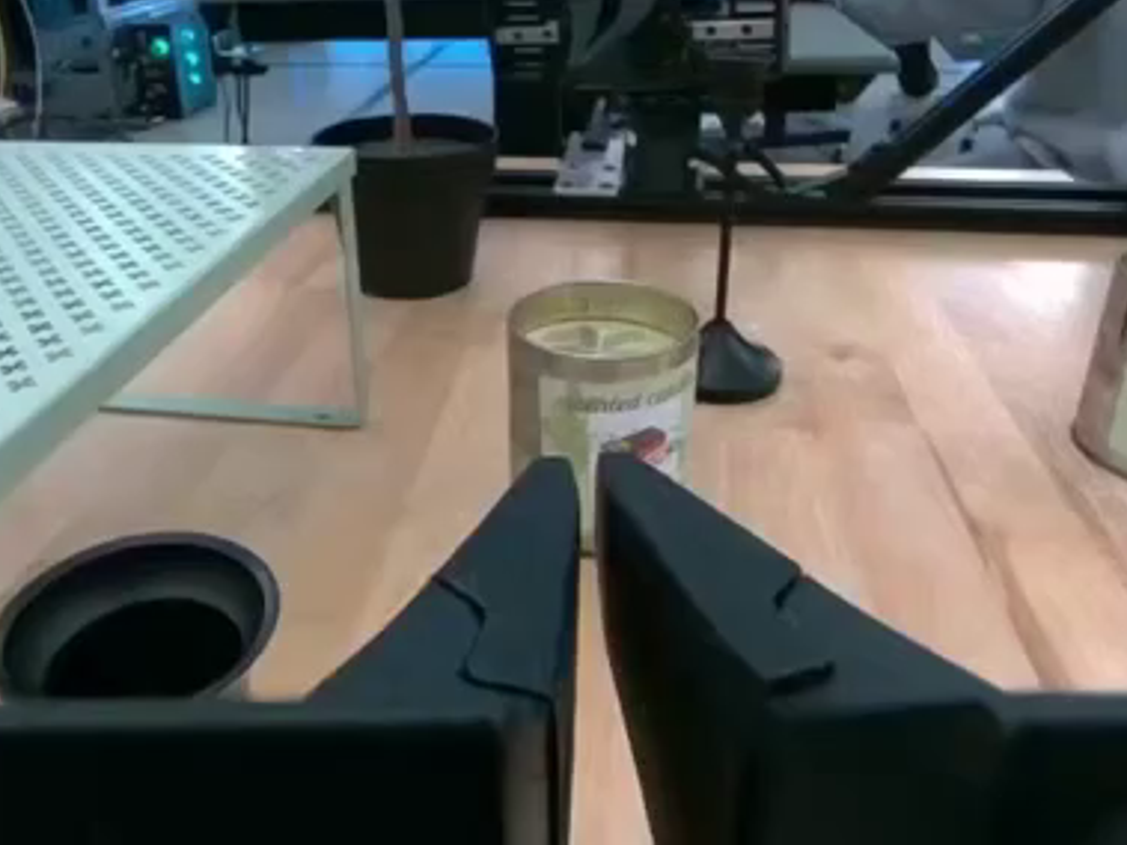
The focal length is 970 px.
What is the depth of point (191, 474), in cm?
44.8
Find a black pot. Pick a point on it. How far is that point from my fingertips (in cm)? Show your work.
Where the fingertips would meet: pixel (575, 489), depth ≈ 11.0 cm
Black pot: pixel (138, 623), depth ≈ 12.2 cm
Forward = object depth - fingertip depth = 12.2 - 11.0 = 1.2 cm
Right of the fingertips ≈ -5.4 cm
Down from the fingertips ≈ 1.9 cm
Total distance = sqrt(forward^2 + right^2 + down^2) = sqrt(1.2^2 + (-5.4)^2 + 1.9^2) = 5.8 cm
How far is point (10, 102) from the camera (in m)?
3.600
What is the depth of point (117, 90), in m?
3.706
